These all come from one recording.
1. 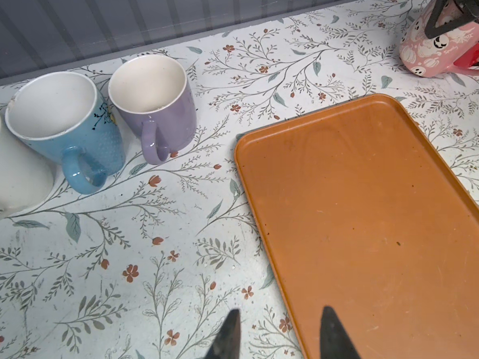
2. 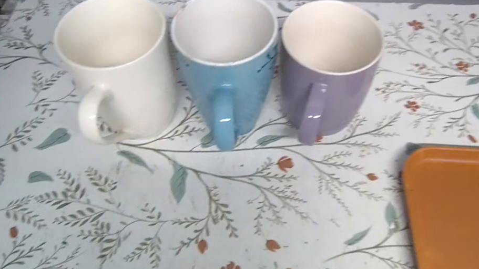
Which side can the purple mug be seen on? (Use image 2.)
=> right
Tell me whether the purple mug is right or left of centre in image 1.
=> left
